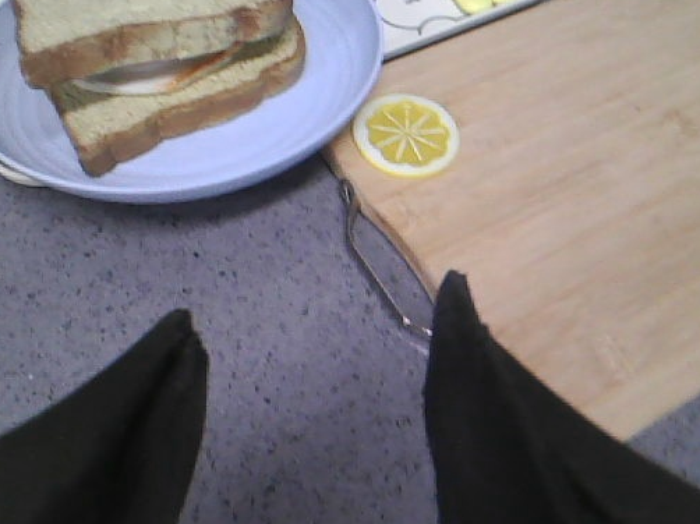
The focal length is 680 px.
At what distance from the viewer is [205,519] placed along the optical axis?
28.6 centimetres

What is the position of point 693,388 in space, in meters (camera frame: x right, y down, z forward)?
(0.151, 0.055, 0.313)

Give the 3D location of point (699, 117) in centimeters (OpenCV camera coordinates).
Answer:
(19.8, -8.2, 39.2)

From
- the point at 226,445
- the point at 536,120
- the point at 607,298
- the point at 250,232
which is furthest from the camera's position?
the point at 536,120

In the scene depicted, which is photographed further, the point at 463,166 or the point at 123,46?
the point at 463,166

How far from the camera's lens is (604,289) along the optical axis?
1.094 ft

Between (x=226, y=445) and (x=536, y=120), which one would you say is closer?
(x=226, y=445)

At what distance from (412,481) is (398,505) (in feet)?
0.037

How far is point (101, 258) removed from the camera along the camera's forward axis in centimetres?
34.0

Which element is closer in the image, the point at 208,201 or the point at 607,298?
the point at 607,298

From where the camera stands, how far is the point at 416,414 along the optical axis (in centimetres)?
31.4

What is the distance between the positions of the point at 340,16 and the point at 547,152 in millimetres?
142

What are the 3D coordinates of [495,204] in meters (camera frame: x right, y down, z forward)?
(0.075, -0.030, 0.353)

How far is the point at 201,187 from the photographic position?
31.2 cm

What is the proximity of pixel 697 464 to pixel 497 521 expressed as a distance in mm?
263

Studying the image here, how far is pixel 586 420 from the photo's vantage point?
8.8cm

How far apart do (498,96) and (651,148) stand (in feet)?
0.285

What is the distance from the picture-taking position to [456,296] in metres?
0.124

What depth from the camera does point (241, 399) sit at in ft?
1.018

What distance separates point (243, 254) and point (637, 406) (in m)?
0.194

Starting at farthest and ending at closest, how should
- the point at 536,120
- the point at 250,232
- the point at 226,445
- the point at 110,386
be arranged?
1. the point at 536,120
2. the point at 250,232
3. the point at 226,445
4. the point at 110,386

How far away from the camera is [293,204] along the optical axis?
36.4 cm
